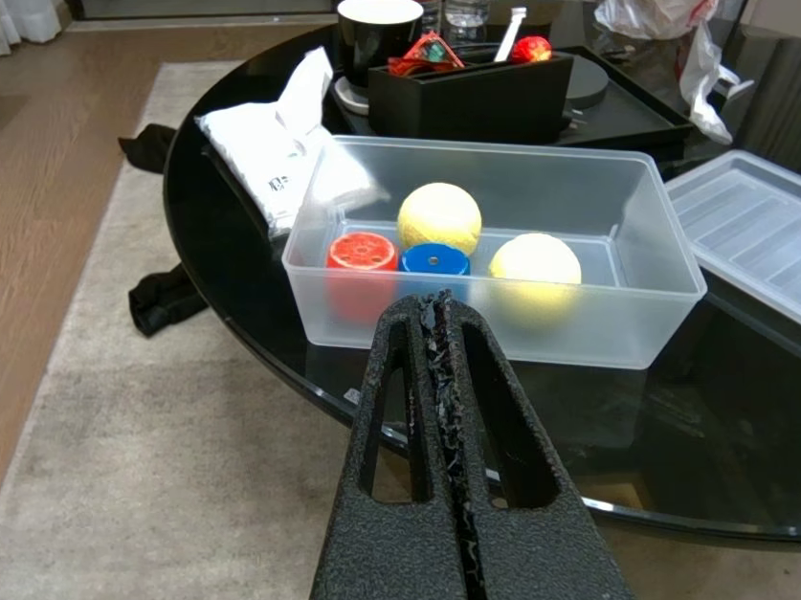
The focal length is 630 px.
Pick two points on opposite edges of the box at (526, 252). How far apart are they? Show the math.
Physical size ≈ 25.3 cm
Edges: (290, 234), (697, 266)
Size in the image = sqrt((697 - 290)^2 + (266 - 234)^2) = 408 px
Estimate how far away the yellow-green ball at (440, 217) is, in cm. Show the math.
Physical size ≈ 6.2 cm
Edges: (398, 213), (481, 222)
Size in the image = sqrt((481 - 398)^2 + (222 - 213)^2) = 83 px
Depth = focal length * physical size / size in the image = 630 * 6.2 / 83 = 47.1 cm
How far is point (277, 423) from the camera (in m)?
0.899
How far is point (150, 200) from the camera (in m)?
1.322
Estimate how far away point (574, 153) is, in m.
0.479
